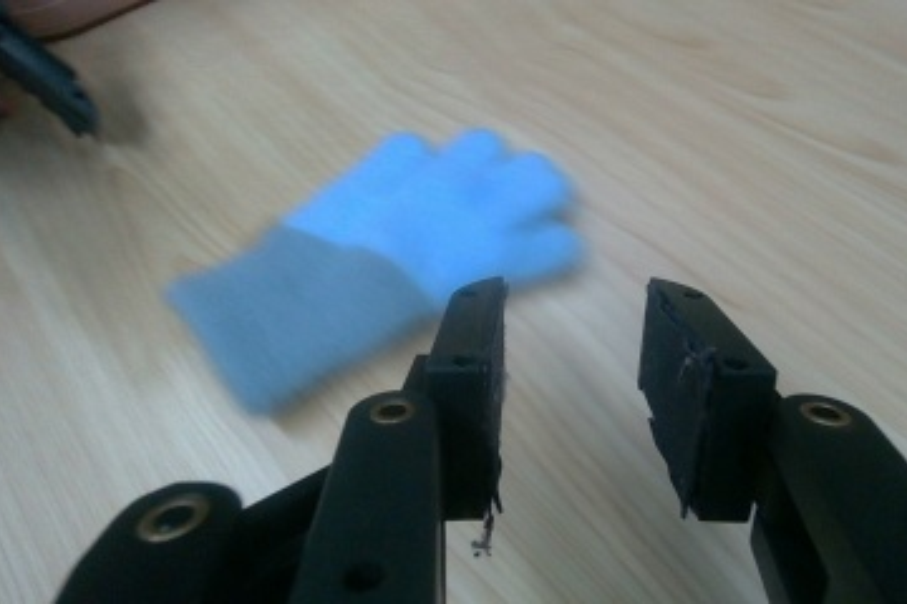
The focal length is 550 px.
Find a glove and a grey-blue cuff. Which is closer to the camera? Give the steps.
Glove: pixel (437, 220), depth ≈ 18.7 cm
Grey-blue cuff: pixel (296, 308), depth ≈ 16.7 cm
Compare the depths: 16.7 < 18.7
Closer to the camera: grey-blue cuff
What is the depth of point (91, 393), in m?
0.174
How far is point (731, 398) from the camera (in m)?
0.074
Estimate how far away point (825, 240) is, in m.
0.191
